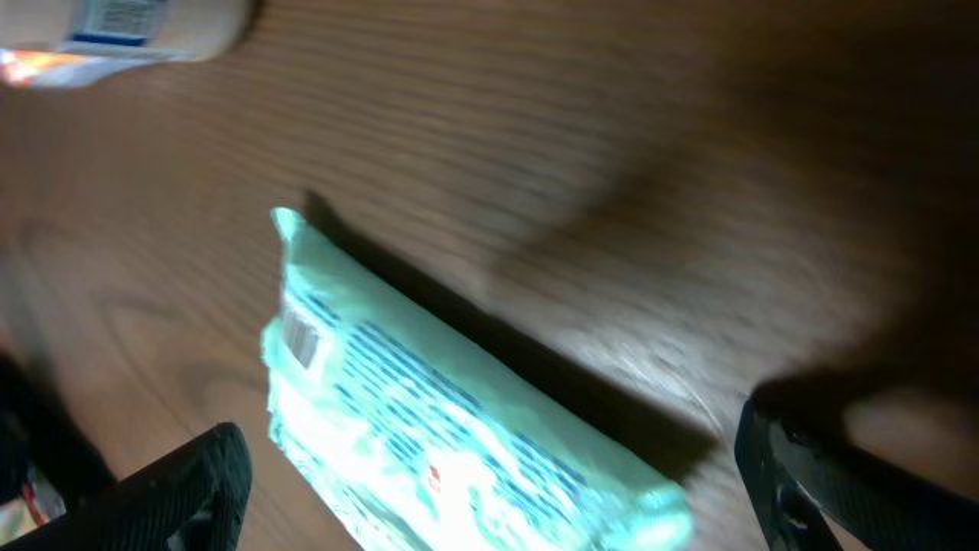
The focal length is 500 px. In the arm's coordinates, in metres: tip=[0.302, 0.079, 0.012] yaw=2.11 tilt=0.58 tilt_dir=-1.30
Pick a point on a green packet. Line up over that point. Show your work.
Green packet: at (447, 459)
Spot straight below the gripper: (523, 417)
Gap right in the image ≈ -0.016 m
Gap up in the image ≈ -0.014 m
Image right, in the arm's axes = (cos(yaw), sin(yaw)) = (cos(2.11), sin(2.11)) = (-0.513, 0.858)
Image up, in the arm's axes = (-sin(yaw), cos(yaw)) = (-0.858, -0.513)
Move = gap right × image right + gap up × image up = -0.016 × (-0.513, 0.858) + (-0.014) × (-0.858, -0.513) = (0.020, -0.007) m
Goal = tip + move = (0.302, 0.079) + (0.020, -0.007) = (0.322, 0.072) m
Length of the move = √(0.020² + (-0.007)²) = 0.021 m
Lined up before the move (within 0.02 m)? 0.021 ≥ 0.02, so no
